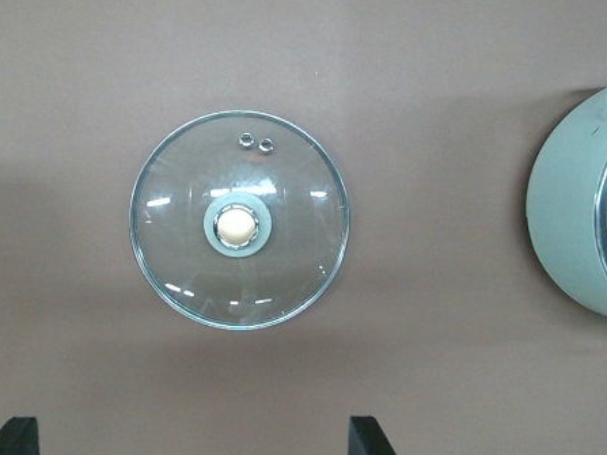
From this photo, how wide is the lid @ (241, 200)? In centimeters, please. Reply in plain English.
The real-world width of the lid @ (241, 200) is close to 23.5 centimeters.
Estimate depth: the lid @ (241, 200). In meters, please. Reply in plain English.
The camera is separated from the lid @ (241, 200) by 0.538 meters.
